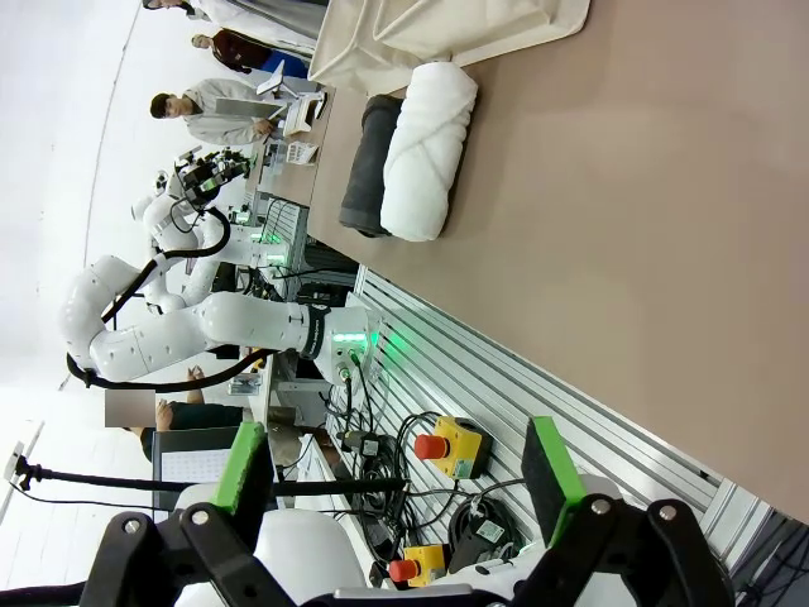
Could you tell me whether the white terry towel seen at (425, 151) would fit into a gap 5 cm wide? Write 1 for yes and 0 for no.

0

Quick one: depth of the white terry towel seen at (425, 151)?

19.9 in

